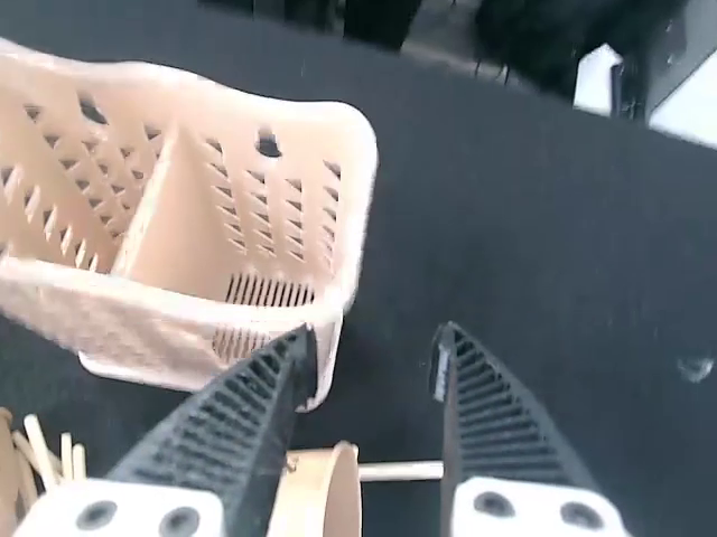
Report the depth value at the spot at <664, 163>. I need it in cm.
34.4
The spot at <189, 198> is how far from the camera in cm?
22.6
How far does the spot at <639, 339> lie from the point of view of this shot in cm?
30.9
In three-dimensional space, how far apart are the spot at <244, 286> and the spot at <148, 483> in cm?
22.2
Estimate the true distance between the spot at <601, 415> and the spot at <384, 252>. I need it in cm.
15.6
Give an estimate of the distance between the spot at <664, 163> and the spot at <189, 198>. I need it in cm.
30.9
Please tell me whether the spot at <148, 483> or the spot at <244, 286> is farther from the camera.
spot at <244, 286>
